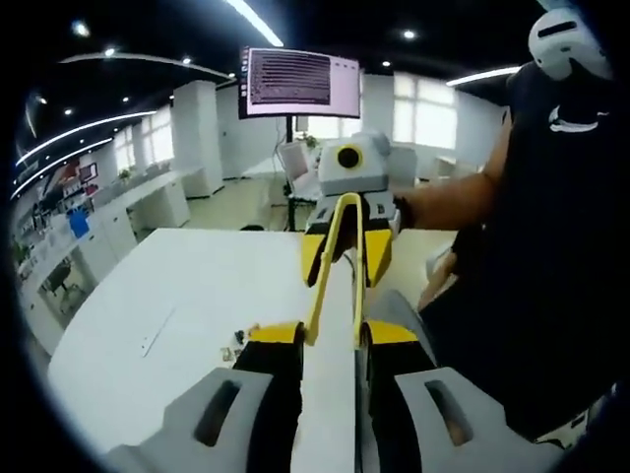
the white table at 197,286 depth from viewpoint: 62 cm
the spot at pixel 465,155 vs the monitor at 300,81 nearer: the monitor at 300,81
viewer distance to the spot at pixel 414,157: 325 cm
distance camera to the spot at pixel 244,135: 413 cm
camera proximity the spot at pixel 355,84 vs the spot at pixel 313,144: the spot at pixel 355,84
the spot at pixel 191,137 z distance from camera: 324 cm
